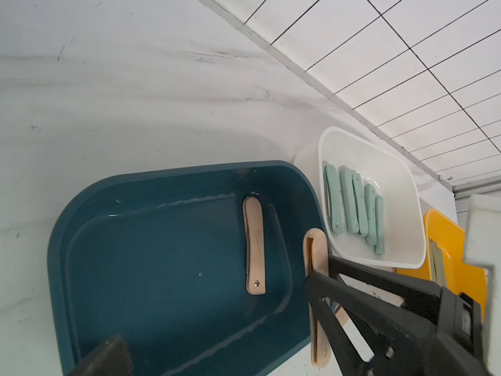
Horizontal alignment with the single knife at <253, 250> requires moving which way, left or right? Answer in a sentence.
Relative to the gripper, the single knife at <253, 250> is on the left.
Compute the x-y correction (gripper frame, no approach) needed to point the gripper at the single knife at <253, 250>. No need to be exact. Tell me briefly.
The gripper should go 2 centimeters left and 13 centimeters down.
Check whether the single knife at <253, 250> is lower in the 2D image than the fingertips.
No.
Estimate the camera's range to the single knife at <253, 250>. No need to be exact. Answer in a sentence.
The camera depth at the single knife at <253, 250> is 33 centimeters.
